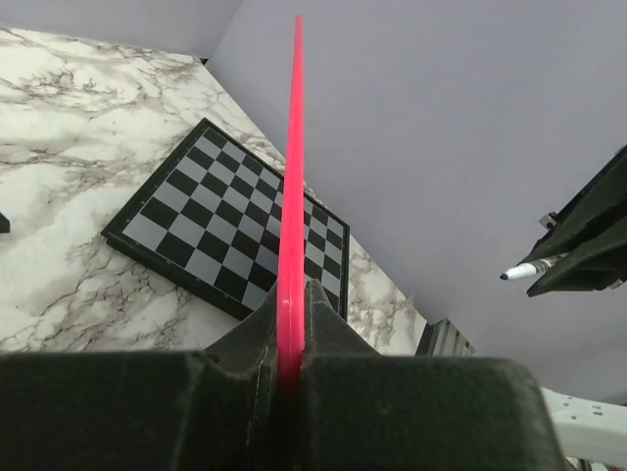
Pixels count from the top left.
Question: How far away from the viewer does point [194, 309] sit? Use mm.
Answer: Point [194, 309] sits about 410 mm away.

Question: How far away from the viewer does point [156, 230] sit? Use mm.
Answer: Point [156, 230] sits about 413 mm away.

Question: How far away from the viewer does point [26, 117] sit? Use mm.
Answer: Point [26, 117] sits about 415 mm away.

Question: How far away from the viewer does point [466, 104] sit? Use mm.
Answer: Point [466, 104] sits about 647 mm away.

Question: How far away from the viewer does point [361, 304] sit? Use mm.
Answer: Point [361, 304] sits about 628 mm away.

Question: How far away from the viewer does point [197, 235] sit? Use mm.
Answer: Point [197, 235] sits about 448 mm away.

